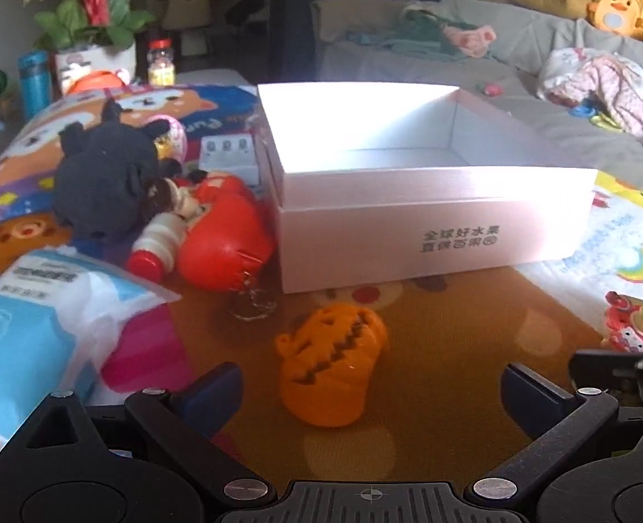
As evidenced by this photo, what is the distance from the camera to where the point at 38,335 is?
0.443ft

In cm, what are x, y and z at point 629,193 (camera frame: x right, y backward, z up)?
(30.6, -33.8, 7.1)

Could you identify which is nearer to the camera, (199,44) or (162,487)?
(162,487)

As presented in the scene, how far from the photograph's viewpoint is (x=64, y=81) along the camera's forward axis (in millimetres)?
841

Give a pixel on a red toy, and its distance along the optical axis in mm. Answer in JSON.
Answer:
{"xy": [222, 236], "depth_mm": 192}

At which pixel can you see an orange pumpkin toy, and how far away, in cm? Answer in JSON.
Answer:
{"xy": [332, 361], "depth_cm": 15.6}

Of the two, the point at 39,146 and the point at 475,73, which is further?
the point at 475,73

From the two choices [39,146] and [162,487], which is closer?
[162,487]

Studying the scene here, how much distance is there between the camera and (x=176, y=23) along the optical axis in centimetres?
316.0

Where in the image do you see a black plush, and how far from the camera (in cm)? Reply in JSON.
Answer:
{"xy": [103, 180], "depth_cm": 22.9}

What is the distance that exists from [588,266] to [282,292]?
206 millimetres

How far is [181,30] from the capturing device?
3.296 meters

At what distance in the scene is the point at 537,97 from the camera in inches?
41.82

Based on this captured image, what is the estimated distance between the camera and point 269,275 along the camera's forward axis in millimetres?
231

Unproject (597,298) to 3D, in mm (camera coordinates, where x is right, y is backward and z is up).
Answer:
(173, -225, -23)

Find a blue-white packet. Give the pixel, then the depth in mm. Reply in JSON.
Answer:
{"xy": [41, 310], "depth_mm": 144}

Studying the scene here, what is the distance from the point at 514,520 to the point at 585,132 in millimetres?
973

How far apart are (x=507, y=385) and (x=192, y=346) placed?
14.0 centimetres

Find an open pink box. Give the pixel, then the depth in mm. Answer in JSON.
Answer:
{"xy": [425, 208], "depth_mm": 202}

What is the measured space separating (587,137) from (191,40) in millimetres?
4033

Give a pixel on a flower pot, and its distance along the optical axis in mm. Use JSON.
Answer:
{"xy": [92, 16], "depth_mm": 908}

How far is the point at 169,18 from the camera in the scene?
3.126 meters

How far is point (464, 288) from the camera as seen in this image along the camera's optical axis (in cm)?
23.0
